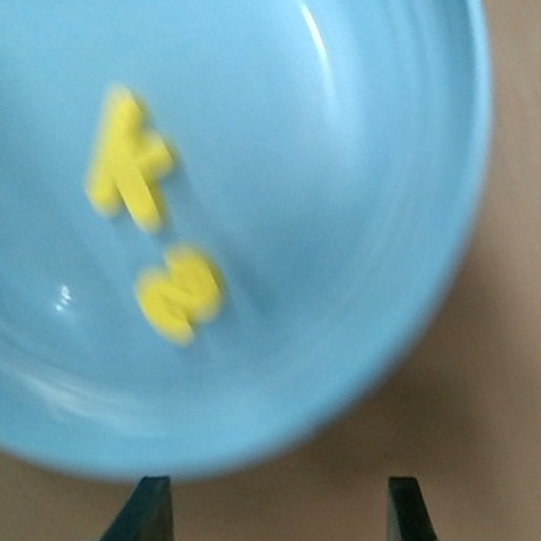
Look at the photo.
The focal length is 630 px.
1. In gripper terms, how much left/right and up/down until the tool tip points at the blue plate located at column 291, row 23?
right by 0.3 cm, up by 12.8 cm
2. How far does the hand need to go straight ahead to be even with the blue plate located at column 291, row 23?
1.8 cm
